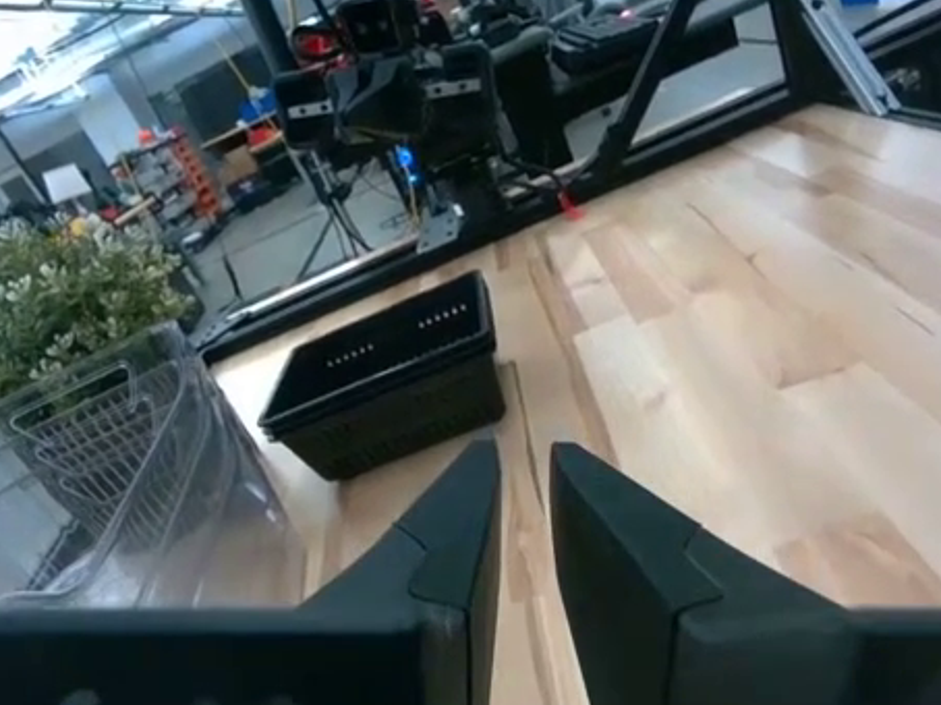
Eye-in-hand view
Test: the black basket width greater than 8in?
nope

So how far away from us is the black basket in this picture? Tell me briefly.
About 16.1in.

